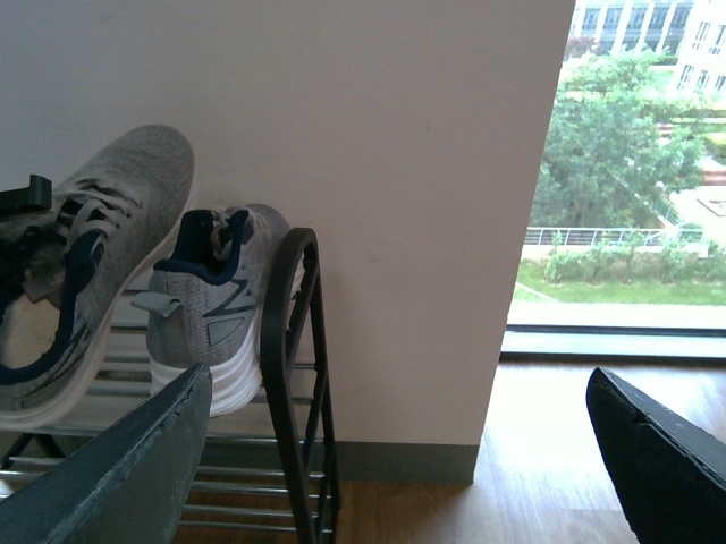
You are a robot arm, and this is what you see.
Prompt: Range to the pale wall at (x=373, y=170)?
Response: approx. 45.0 centimeters

Prompt: Quick one: depth of the point at (x=213, y=158)?
Response: approx. 44.5 centimeters

Prompt: Where along the depth axis is the point at (x=666, y=360), counting from the camera?
Response: approx. 100.3 centimeters

Prompt: How far off is the point at (x=361, y=117) from whoever took this picture?
Response: approx. 42.2 centimeters

